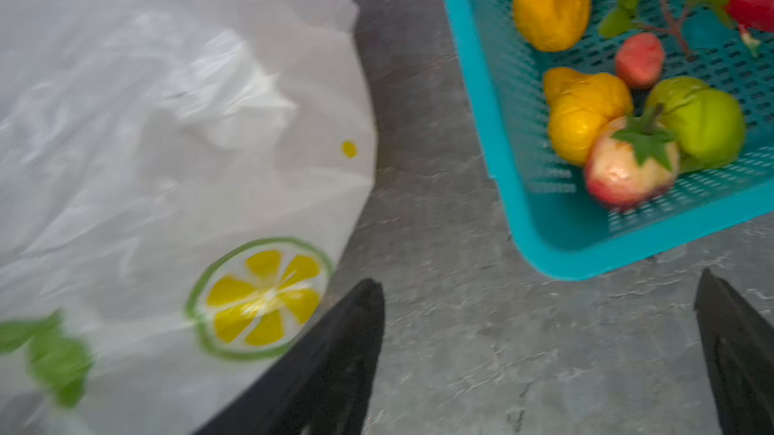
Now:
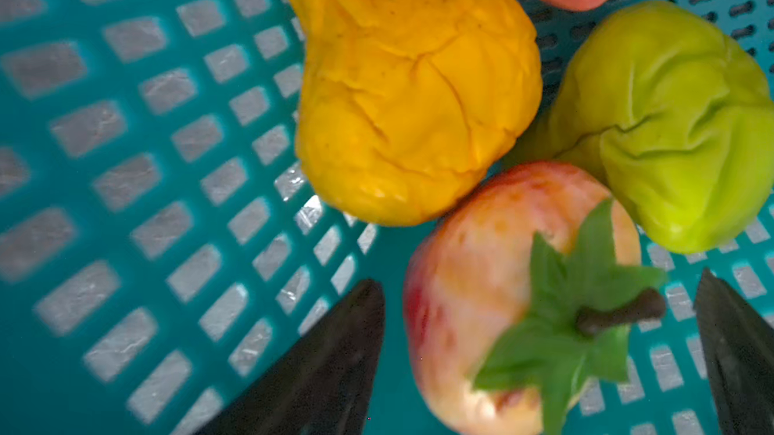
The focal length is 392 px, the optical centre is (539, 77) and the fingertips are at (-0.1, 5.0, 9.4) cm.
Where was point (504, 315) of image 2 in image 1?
[618, 129]
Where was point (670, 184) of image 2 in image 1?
[681, 116]
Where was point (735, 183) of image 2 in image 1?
[710, 114]
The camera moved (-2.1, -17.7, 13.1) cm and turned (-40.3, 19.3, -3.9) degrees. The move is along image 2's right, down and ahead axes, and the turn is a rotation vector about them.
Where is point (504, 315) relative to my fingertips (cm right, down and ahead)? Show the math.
Same point in image 1: (618, 129)
Lens distortion: small
Without the rotation = (618, 129) rotated by (40.3, -19.3, 3.9) degrees = (487, -176)
Disparity in y = -176 - 315 = -491 px
Pixels from centre = -176 - 77 = -253 px
Depth = (focal length * move down - pixels from centre * move ahead) / disparity = (392 * (-17.7) - (-253) * 13.1) / (-491) = (-6938.4 - (-3314.3)) / (-491) = -3624.1 / (-491) = 7.4 cm
Right of the camera ≈ -0.7 cm
Down from the camera ≈ 4.2 cm
From the fingertips = (right, down, depth) - fingertips = (-0.7, 4.2, 7.4) - (-0.1, 5.0, 9.4) = (-0.6, -0.8, -2.0) cm
Between the fingers? maybe
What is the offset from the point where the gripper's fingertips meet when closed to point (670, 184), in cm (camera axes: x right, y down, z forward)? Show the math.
Same point in image 1: (681, 116)
Lens distortion: small
Without the rotation = (681, 116) rotated by (40.3, -19.3, 3.9) degrees = (558, -181)
Disparity in y = -181 - 184 = -365 px
Pixels from centre = -181 - 77 = -258 px
Depth = (focal length * move down - pixels from centre * move ahead) / disparity = (392 * (-17.7) - (-258) * 13.1) / (-365) = (-6938.4 - (-3379.8)) / (-365) = -3558.6 / (-365) = 9.7 cm
Right of the camera ≈ 3.3 cm
Down from the camera ≈ 2.5 cm
From the fingertips = (right, down, depth) - fingertips = (3.3, 2.5, 9.7) - (-0.1, 5.0, 9.4) = (3.4, -2.5, 0.3) cm
Between the fingers? no
